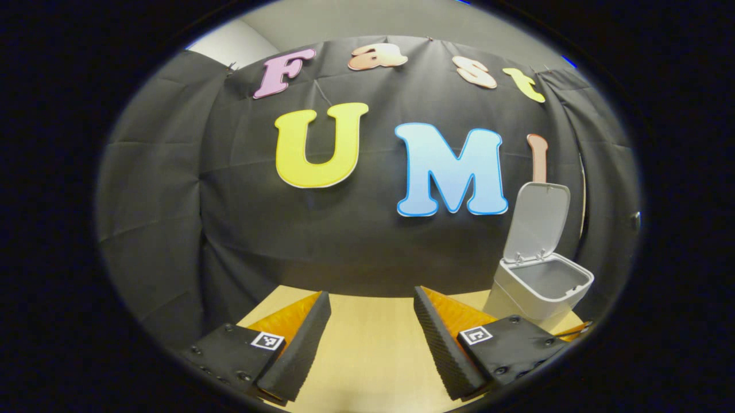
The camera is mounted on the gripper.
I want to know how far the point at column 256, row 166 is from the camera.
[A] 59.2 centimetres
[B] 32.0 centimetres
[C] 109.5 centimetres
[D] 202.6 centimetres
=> [A]
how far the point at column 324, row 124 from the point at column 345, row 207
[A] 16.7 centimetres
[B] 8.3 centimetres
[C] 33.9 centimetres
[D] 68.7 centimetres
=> [C]
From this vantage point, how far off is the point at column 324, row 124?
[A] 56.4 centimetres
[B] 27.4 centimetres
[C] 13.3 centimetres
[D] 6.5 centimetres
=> [A]
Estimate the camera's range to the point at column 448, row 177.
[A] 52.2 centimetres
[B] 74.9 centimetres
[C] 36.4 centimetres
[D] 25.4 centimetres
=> [A]
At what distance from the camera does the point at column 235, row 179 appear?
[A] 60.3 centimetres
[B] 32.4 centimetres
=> [A]
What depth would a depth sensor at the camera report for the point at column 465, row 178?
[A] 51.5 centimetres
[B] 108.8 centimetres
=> [A]
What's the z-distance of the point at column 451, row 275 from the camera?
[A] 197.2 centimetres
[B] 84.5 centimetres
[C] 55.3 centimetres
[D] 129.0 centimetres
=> [C]
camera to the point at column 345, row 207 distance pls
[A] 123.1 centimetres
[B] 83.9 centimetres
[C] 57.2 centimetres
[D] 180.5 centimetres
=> [C]
